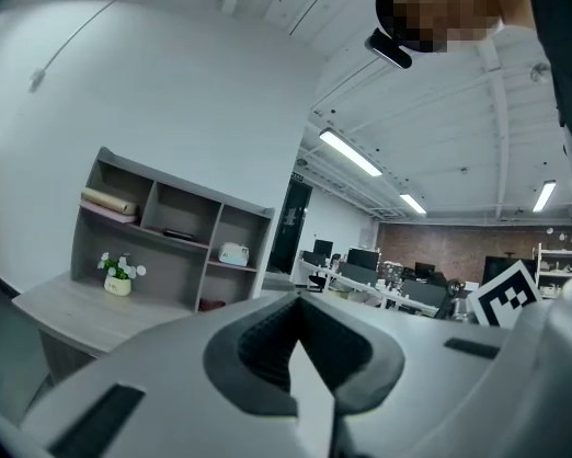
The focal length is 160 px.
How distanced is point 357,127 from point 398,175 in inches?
66.31

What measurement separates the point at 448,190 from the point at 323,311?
4356 millimetres

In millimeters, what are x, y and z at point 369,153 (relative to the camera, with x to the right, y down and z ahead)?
(1464, -1303, 2501)

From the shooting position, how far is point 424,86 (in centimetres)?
95.4

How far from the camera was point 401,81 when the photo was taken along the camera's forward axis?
1034 mm

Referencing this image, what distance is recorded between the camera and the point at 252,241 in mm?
931

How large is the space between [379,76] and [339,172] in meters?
2.265

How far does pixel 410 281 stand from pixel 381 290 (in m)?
0.447

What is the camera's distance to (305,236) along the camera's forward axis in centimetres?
442.6

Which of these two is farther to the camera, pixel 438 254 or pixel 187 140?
pixel 438 254

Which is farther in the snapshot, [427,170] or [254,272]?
[427,170]

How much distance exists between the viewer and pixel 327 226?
468.3 centimetres

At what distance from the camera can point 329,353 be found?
79 mm

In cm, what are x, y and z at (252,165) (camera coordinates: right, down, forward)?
(-19.4, -35.8, 89.5)

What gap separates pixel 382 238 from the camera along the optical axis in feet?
16.800

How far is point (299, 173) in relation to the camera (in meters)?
3.739

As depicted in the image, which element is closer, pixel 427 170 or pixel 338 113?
pixel 338 113
